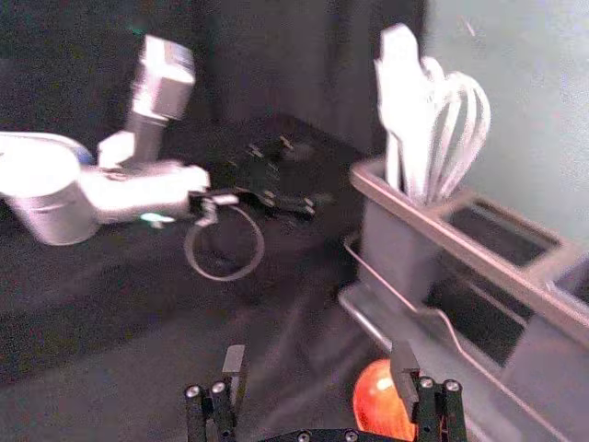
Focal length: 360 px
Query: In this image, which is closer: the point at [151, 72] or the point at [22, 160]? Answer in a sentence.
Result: Looking at the point at [151, 72] and the point at [22, 160], the camera sits closer to the point at [151, 72].
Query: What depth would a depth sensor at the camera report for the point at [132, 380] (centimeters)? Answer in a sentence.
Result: The depth of the point at [132, 380] is 32.7 centimetres.
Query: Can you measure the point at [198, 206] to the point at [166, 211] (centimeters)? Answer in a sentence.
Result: The point at [166, 211] lies at a distance from the point at [198, 206] of about 3.1 centimetres.
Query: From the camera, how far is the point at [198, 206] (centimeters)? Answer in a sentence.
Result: Measured from the camera, the point at [198, 206] is 36.7 centimetres away.
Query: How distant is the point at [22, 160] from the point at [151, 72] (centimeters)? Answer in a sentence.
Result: Measured point to point, the point at [151, 72] and the point at [22, 160] are 15.8 centimetres apart.
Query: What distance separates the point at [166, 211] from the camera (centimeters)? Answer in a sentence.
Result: The camera is separated from the point at [166, 211] by 35.6 centimetres.
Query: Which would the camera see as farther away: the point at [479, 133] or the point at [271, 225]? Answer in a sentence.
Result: Between the point at [479, 133] and the point at [271, 225], the one lying at greater depth is the point at [271, 225].
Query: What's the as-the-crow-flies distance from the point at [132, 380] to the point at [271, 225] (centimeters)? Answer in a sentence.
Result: distance from the point at [132, 380] to the point at [271, 225] is roughly 24.8 centimetres
